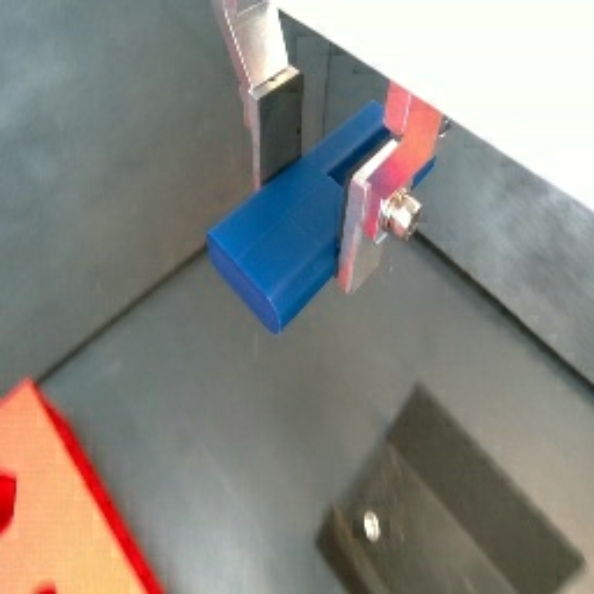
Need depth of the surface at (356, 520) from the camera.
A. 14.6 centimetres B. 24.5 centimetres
B
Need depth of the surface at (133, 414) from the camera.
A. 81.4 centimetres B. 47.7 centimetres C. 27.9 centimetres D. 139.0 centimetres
C
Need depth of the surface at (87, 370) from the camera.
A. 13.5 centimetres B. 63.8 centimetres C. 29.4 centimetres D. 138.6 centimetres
C
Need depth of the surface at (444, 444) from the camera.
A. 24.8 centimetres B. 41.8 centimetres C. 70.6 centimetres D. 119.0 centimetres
A
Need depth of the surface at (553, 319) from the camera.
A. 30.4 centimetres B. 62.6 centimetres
A
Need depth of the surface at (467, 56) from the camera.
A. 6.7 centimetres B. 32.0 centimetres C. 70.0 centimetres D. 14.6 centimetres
A
